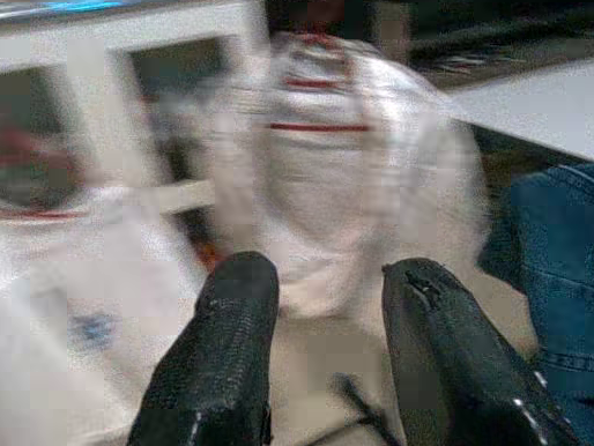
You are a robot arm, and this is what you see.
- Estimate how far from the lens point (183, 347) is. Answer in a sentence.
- It's about 6.7 centimeters away.
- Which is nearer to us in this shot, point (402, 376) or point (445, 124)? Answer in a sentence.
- Point (402, 376) is the nearer one.
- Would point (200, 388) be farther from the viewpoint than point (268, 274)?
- no
